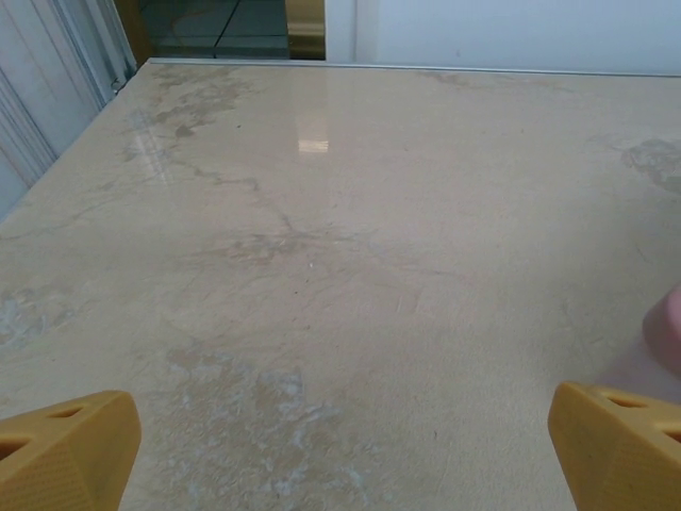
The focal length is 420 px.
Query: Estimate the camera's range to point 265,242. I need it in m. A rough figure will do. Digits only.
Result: 0.27
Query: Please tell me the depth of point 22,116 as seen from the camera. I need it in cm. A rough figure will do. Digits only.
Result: 37
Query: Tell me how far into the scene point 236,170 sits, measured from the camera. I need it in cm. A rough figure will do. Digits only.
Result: 32
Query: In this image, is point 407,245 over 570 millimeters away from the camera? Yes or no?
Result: No
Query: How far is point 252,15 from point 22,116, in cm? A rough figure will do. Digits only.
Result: 246
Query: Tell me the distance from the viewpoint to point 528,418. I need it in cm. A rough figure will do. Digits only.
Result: 19
